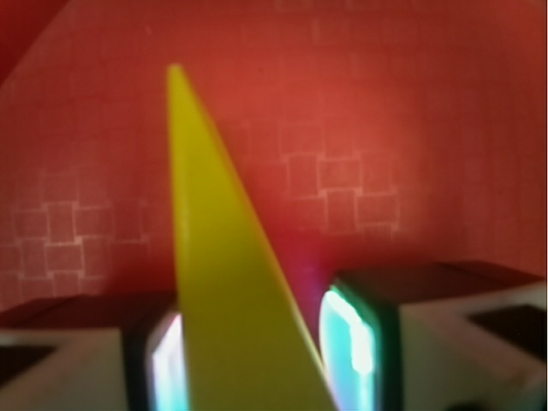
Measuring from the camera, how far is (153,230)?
73 mm

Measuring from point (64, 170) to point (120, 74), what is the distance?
0.029 meters

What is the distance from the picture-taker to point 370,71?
0.071m

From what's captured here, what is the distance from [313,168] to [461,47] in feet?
0.172

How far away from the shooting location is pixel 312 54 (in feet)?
0.232

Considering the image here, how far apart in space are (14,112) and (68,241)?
0.039 metres

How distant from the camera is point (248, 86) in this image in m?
0.071

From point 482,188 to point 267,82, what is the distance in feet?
0.208

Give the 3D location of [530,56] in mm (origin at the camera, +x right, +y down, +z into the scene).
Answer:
(78, -44, 70)

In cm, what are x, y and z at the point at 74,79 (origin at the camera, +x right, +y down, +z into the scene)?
(-4.9, -3.5, 7.1)

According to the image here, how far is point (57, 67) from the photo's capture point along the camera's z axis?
71mm

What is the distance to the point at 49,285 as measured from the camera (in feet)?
0.241

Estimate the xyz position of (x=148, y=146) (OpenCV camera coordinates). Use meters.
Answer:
(-0.029, -0.016, 0.072)

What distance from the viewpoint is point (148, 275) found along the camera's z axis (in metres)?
0.073

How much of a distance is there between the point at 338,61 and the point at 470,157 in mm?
43

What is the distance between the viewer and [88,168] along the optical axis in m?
0.072

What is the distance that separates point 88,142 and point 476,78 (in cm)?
10.5

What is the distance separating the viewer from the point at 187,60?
0.233 ft
